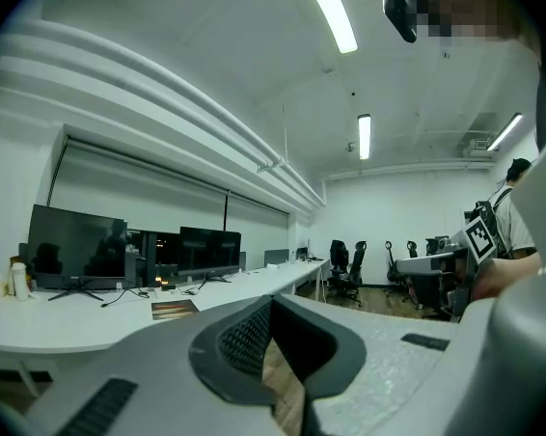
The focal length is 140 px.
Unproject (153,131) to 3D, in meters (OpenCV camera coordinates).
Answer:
(-0.989, -0.739, 0.916)

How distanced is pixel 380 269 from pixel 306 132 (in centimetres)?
344.5

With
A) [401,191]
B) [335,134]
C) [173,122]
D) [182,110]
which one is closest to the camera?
[182,110]

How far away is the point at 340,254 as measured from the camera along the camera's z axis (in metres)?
2.935

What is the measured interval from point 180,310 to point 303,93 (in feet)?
9.266

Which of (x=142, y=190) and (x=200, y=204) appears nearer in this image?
(x=142, y=190)

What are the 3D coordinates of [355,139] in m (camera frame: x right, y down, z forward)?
(1.752, -1.683, 2.685)

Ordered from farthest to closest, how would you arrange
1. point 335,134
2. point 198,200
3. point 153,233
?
point 335,134 → point 198,200 → point 153,233

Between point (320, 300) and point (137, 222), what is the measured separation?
299.7cm

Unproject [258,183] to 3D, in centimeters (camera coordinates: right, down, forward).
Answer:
(-22.0, -51.1, 212.9)

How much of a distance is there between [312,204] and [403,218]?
7.493ft

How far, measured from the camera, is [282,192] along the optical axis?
2.560m

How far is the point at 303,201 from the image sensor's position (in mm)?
3332

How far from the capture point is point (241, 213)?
2.106 meters

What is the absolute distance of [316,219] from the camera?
3938 mm

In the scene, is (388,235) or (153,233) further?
(388,235)

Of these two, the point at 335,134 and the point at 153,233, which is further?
the point at 335,134

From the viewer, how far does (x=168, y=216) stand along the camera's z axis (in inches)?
48.18

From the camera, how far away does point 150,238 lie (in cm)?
107.1

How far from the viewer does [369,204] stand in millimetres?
3292

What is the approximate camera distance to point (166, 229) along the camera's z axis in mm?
1195

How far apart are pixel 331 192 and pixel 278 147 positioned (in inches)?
80.82

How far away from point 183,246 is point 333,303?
104.48 inches
